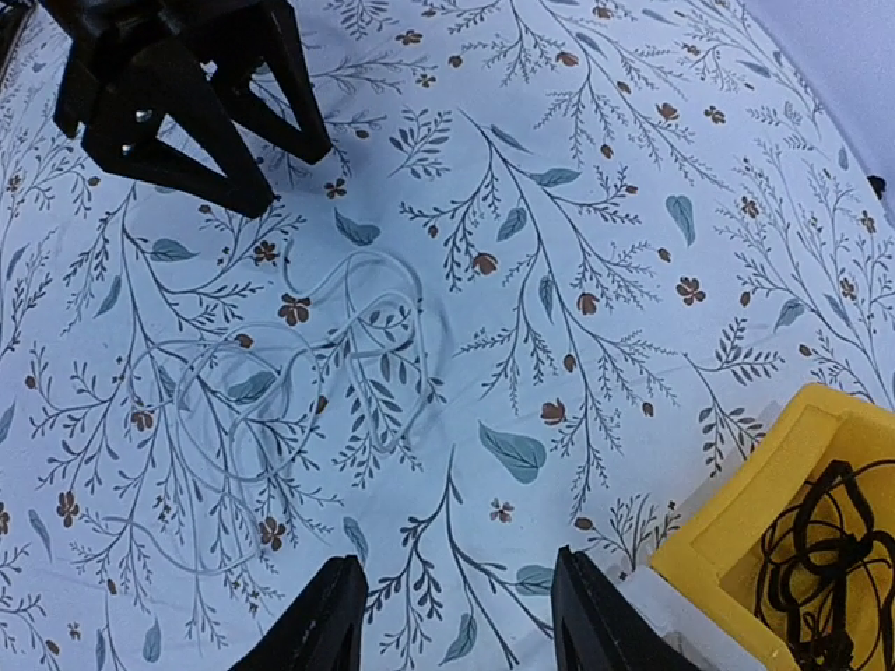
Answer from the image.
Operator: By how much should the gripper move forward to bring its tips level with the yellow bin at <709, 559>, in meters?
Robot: Measured along the approach axis, the fingertips are short of the yellow bin at <709, 559> by 0.036 m.
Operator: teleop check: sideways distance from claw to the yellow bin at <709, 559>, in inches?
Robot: Centering the tool tip on the yellow bin at <709, 559> calls for a sideways translation of 3.9 in to the right.
